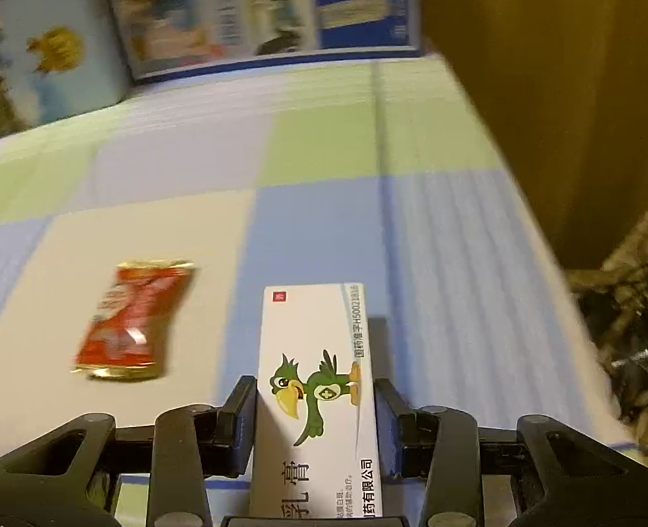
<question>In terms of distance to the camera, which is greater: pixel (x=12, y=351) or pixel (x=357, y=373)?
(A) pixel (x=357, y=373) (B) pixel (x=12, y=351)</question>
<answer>B</answer>
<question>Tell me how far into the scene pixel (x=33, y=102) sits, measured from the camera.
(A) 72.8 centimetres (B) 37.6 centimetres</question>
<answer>B</answer>
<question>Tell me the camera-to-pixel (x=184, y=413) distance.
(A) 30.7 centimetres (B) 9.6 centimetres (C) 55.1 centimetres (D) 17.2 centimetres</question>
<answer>B</answer>
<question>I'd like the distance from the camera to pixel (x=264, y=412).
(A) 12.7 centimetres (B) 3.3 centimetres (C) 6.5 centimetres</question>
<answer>A</answer>
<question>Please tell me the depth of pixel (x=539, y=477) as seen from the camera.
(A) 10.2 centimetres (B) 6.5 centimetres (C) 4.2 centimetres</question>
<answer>B</answer>
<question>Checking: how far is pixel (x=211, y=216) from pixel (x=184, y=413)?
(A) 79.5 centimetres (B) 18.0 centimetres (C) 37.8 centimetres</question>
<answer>B</answer>
